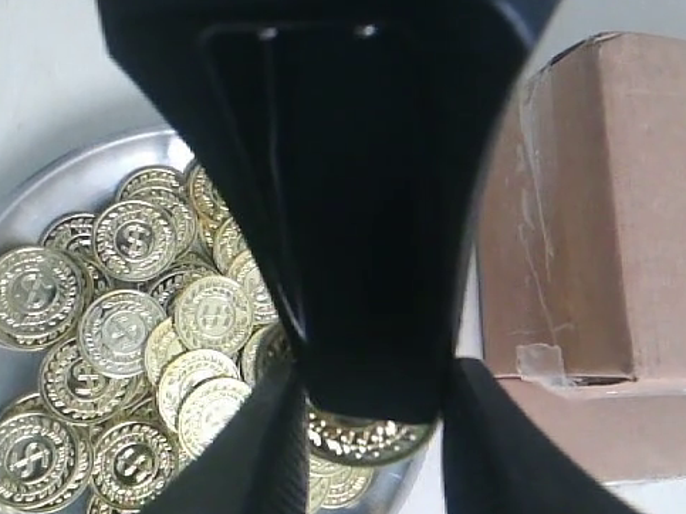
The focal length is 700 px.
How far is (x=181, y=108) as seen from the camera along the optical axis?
85mm

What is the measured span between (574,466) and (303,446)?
4.3 cm

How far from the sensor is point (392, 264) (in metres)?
0.095

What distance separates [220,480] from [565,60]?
0.253 metres

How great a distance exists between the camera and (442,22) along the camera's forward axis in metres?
0.074

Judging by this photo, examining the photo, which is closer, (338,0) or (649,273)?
(338,0)

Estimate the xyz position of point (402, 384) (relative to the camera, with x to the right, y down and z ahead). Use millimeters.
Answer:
(9, 20, 110)

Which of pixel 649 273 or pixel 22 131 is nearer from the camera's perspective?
pixel 649 273

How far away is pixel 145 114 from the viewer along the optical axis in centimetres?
30.8

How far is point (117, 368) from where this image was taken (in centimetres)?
28.2

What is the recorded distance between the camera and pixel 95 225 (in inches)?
11.36

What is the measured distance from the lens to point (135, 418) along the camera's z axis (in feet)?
0.935

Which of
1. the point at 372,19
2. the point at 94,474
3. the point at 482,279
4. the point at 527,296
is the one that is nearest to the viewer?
the point at 372,19

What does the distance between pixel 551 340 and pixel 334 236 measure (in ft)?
0.724

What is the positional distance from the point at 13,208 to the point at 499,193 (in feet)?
0.689

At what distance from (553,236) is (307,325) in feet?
0.692

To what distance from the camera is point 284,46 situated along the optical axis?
0.255 feet

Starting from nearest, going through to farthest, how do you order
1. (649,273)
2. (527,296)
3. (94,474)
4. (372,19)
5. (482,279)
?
(372,19) < (649,273) < (94,474) < (527,296) < (482,279)

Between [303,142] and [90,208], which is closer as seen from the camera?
[303,142]

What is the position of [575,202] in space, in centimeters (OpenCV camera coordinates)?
(9.3, -2.2, 27.8)

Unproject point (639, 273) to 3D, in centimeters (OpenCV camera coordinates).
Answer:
(10.9, 0.6, 25.7)

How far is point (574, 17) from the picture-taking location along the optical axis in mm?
395
